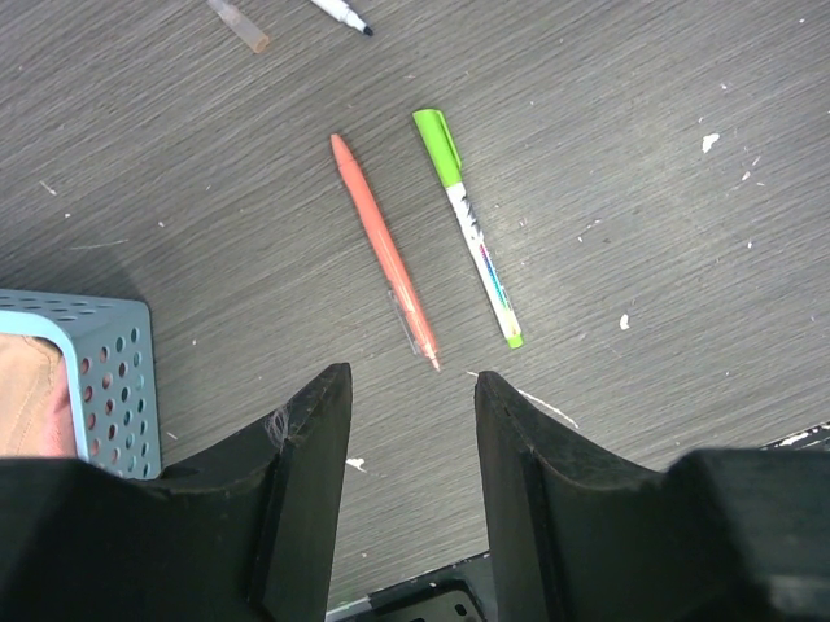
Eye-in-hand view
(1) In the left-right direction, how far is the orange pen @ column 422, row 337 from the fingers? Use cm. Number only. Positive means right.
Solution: 0.6
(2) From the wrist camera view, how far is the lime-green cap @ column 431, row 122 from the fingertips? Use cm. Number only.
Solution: 16.1
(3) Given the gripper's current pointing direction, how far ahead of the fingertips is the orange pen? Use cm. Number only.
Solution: 9.4
